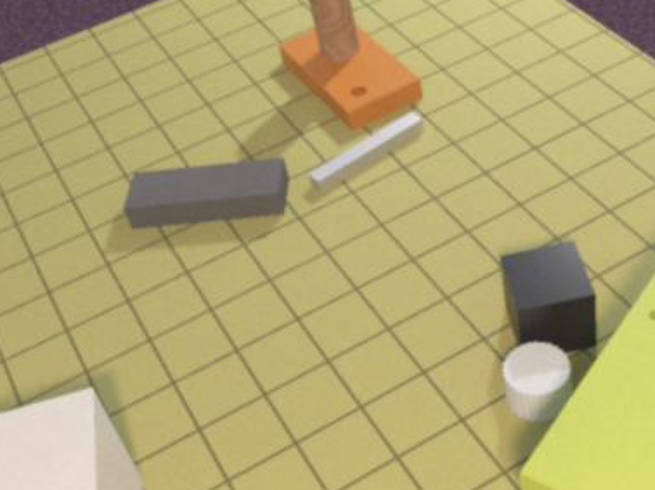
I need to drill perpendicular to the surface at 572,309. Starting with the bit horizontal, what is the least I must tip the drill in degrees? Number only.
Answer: 1
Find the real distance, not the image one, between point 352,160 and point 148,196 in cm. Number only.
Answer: 11.0
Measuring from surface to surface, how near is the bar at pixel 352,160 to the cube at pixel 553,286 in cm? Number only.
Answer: 13.2
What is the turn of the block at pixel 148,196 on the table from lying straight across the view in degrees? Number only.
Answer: 4
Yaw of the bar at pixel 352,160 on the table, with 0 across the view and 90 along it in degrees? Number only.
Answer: 36
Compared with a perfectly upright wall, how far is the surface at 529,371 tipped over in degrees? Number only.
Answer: 90
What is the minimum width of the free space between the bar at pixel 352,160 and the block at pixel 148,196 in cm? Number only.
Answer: 1.3
